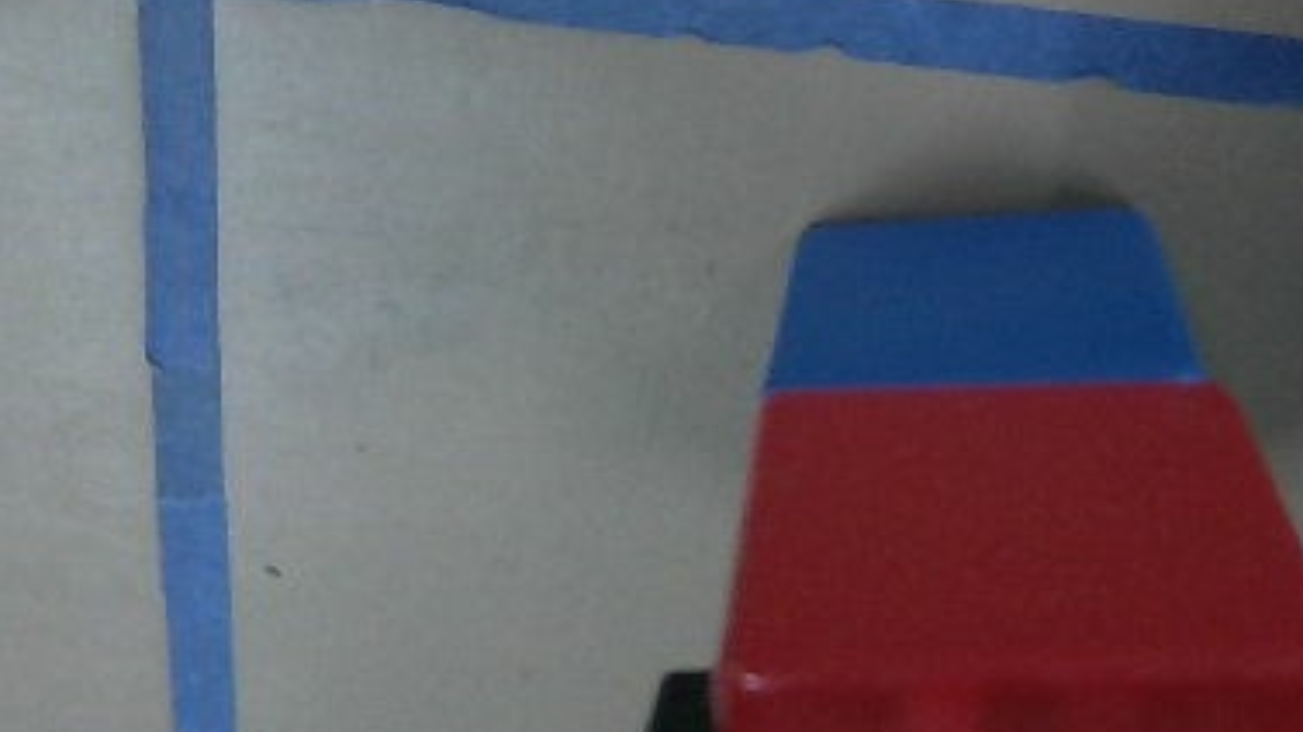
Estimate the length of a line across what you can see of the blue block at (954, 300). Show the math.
Actual span ≈ 4.6 cm
Edges: (787, 304), (1174, 295)
Span in the image = √((1174 − 787)² + (304 − 295)²) = 387 px
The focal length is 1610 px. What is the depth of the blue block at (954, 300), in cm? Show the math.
Depth = focal length × actual span ÷ span in the image = 1610 × 4.6 ÷ 387 = 19.1 cm
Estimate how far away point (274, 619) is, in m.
0.245
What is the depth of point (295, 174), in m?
0.220
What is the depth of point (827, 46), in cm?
21.2
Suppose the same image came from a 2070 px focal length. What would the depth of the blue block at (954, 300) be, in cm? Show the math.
Depth = focal length × actual span ÷ span in the image = 2070 × 4.6 ÷ 387 = 24.6 cm
